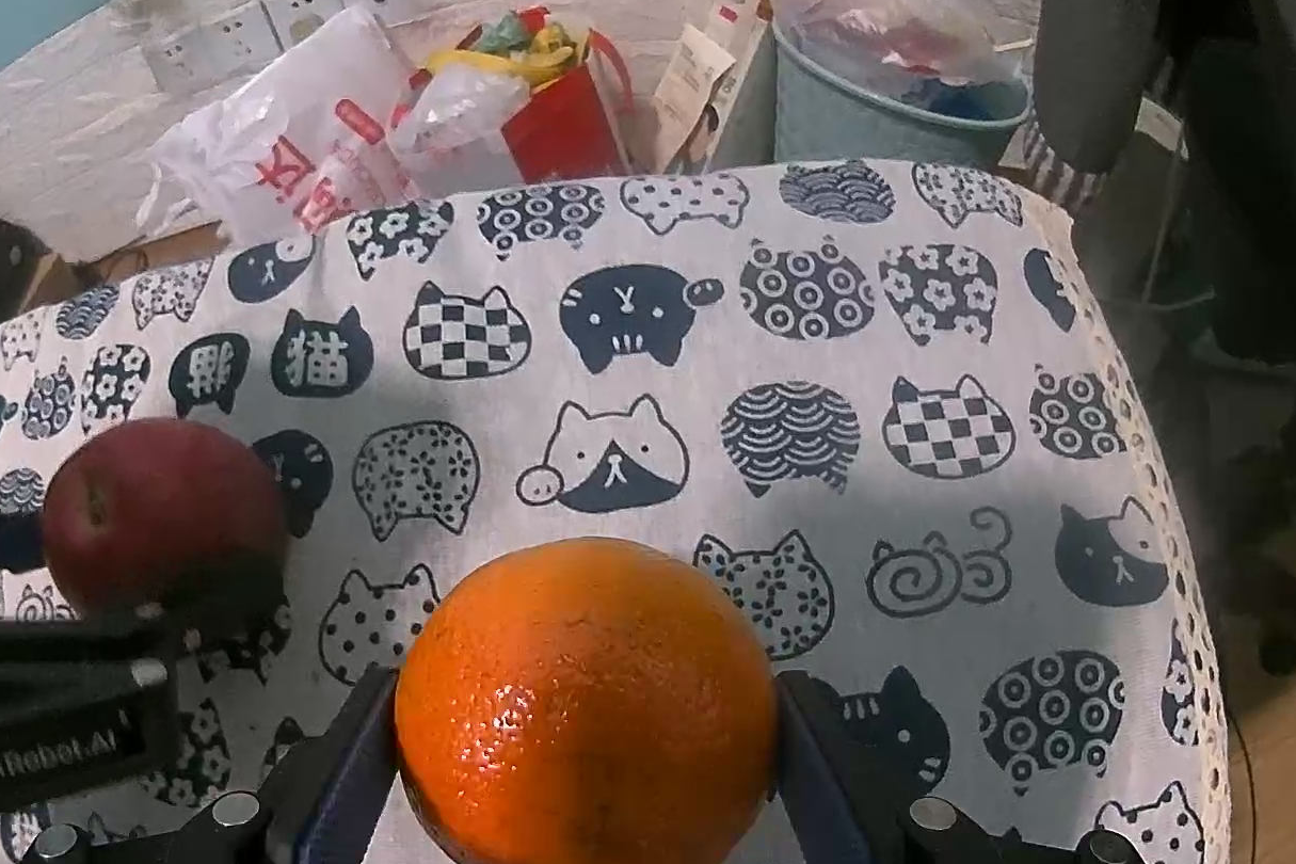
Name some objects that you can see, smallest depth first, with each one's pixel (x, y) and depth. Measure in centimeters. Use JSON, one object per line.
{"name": "white plastic bag", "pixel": [450, 142], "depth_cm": 43.5}
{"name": "blue trash bin", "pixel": [820, 114], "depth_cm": 43.5}
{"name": "red bag", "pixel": [569, 128], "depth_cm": 47.1}
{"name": "white power socket", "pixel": [241, 41], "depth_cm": 51.0}
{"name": "white power socket", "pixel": [178, 64], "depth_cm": 51.7}
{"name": "white plastic bag", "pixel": [301, 146], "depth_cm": 51.7}
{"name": "cardboard box", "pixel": [193, 243], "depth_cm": 77.3}

